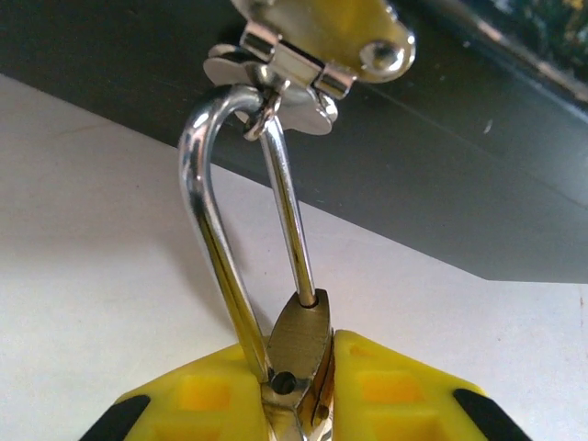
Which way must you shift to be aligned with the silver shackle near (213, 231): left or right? I'm going with left.
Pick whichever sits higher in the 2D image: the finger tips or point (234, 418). The finger tips are higher in the 2D image.
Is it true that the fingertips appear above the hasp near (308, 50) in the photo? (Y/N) N.
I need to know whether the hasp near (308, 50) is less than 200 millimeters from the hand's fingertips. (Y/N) Y
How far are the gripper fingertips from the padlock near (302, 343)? 0.013 meters.
